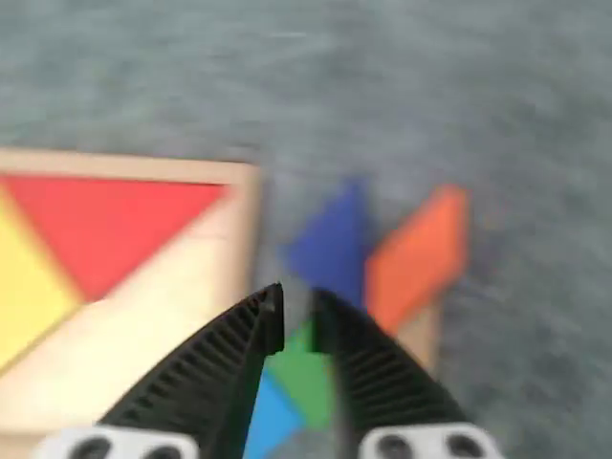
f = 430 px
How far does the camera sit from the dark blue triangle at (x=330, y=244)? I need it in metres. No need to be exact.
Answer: 0.18 metres.
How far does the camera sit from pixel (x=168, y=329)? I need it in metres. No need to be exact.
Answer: 0.18 metres.
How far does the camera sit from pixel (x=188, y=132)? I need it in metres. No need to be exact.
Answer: 0.19 metres.
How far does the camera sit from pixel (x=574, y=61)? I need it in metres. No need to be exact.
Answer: 0.20 metres.
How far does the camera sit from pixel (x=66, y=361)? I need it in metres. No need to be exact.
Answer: 0.17 metres.
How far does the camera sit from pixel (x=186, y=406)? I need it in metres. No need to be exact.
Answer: 0.08 metres.
